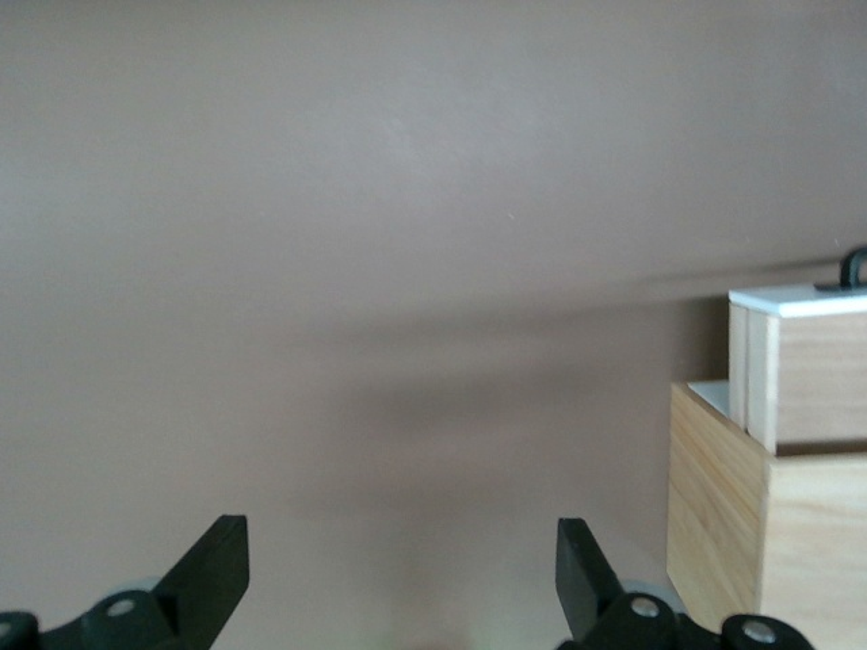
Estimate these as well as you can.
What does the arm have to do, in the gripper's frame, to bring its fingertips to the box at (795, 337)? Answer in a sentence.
The three-part move needed to put the fingertips on the box at (795, 337) is 29.2 centimeters right, 3.5 centimeters up and 25.1 centimeters forward.
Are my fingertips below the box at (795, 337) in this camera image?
Yes.
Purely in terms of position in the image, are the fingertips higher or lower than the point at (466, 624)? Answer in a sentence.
In the image, the fingertips appear higher than the point at (466, 624).
